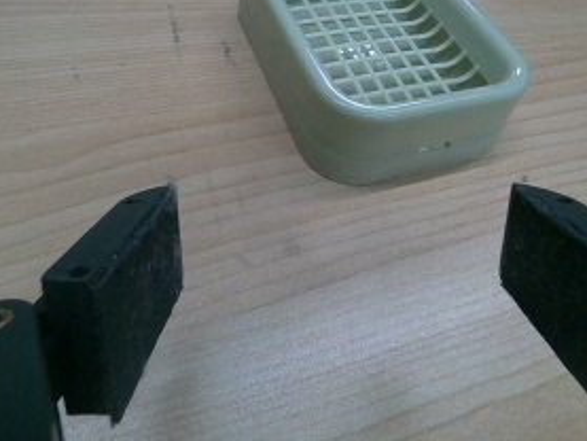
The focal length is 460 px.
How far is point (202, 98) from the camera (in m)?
0.186
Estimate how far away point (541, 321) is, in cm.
8.7
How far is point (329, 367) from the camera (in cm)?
13.0
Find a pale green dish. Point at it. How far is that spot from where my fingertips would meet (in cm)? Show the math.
Where the fingertips would meet: at (334, 217), depth ≈ 11.4 cm
Pale green dish: at (395, 73), depth ≈ 18.2 cm
Forward = object depth − fingertip depth = 18.2 − 11.4 = 6.8 cm
Right of the fingertips ≈ 3.0 cm
Down from the fingertips ≈ -5.3 cm
Straight-line distance = √(forward² + right² + down²) = √(6.8² + 3.0² + (-5.3)²) = 9.1 cm
